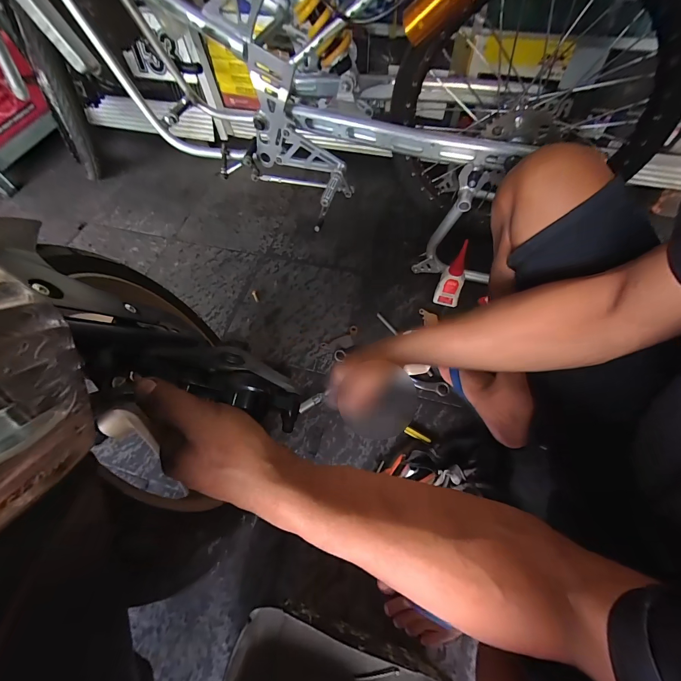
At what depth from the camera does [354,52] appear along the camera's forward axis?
2.406 ft

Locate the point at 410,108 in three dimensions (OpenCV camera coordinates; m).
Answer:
(0.142, -0.469, 0.642)

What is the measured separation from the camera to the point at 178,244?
932 mm

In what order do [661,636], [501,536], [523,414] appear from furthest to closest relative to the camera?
[523,414] → [501,536] → [661,636]

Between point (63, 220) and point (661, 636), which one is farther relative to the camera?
point (63, 220)

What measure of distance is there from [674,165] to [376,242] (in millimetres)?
751

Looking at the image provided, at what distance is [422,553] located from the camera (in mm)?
222

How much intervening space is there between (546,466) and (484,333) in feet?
1.282

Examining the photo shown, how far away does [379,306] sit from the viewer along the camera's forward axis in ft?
2.588

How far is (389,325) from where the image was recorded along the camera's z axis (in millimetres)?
733

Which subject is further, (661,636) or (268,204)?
(268,204)

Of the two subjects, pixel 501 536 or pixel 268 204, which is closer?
pixel 501 536

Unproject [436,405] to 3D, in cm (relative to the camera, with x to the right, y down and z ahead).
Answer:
(19.8, 13.6, 65.9)

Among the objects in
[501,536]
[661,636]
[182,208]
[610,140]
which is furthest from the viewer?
[182,208]

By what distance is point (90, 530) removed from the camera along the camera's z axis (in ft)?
0.845

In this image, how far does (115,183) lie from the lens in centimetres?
108.0

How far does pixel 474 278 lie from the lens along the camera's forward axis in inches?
30.34

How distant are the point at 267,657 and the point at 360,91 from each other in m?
1.032

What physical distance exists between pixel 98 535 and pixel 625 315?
49.9 cm

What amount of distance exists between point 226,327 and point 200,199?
1.878 feet

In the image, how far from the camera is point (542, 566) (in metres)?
0.224

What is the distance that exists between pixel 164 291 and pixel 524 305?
556 millimetres

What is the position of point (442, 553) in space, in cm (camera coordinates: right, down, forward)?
(7.2, 15.0, 22.3)
